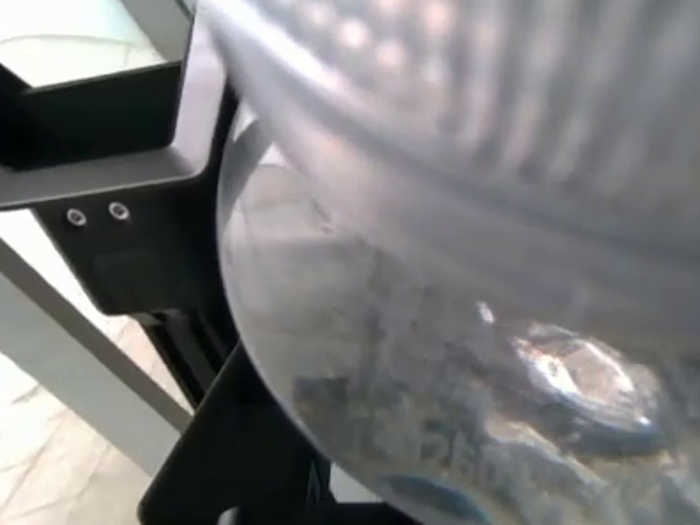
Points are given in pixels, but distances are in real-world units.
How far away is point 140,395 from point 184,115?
0.910 meters

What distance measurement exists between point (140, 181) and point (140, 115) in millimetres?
29

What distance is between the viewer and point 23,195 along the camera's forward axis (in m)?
0.223

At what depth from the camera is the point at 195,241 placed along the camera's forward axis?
0.237 metres

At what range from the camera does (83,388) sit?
39.43 inches

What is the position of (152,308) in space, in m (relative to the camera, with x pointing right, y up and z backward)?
(-0.082, -0.019, -0.259)

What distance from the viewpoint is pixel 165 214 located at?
0.752 feet

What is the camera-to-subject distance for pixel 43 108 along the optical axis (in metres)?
0.239

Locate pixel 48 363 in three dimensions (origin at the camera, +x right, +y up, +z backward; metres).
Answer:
(-0.474, -0.160, -0.994)

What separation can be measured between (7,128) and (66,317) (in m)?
0.815

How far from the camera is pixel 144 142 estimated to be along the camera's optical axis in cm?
23.2

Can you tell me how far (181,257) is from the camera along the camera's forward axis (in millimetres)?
243

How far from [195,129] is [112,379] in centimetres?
88.7

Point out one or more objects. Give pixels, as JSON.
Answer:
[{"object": "clear plastic bottle", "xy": [578, 380]}]

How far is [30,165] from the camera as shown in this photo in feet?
0.769
